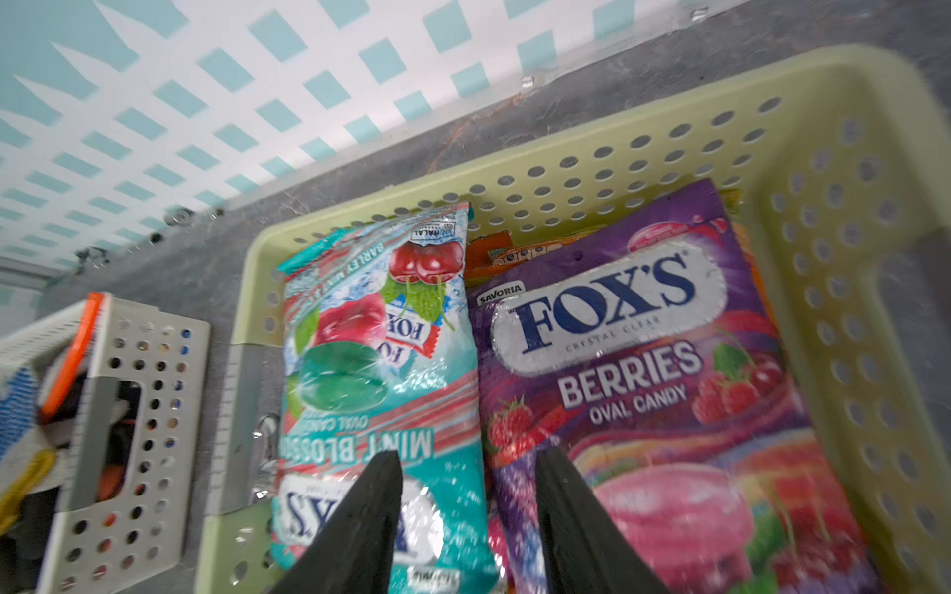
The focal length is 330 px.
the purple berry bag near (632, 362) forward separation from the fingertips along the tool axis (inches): 1.7
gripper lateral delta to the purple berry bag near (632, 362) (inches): 2.5 to the right
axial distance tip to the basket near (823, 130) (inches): 3.0
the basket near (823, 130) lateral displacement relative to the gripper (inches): 5.3 to the right
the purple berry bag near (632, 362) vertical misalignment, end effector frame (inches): 0.2 up
